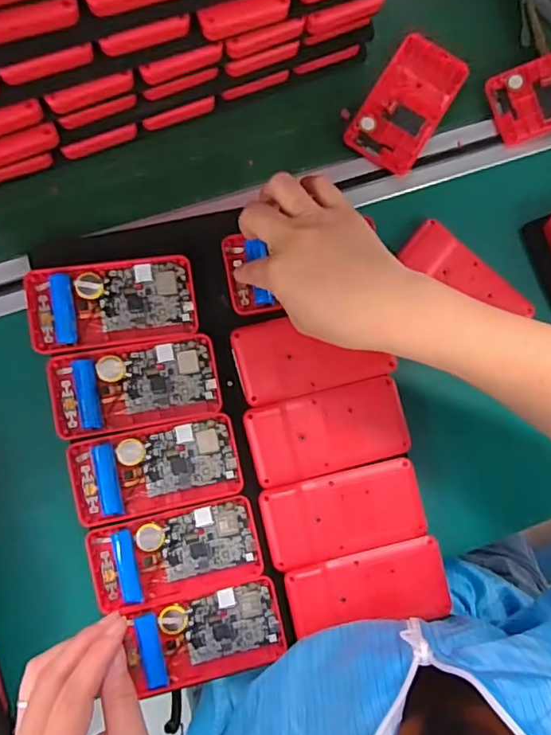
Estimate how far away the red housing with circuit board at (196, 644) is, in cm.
41.2
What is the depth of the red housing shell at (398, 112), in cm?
47.6
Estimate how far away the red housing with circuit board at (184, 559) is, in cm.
41.5
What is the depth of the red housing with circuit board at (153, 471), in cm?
41.8
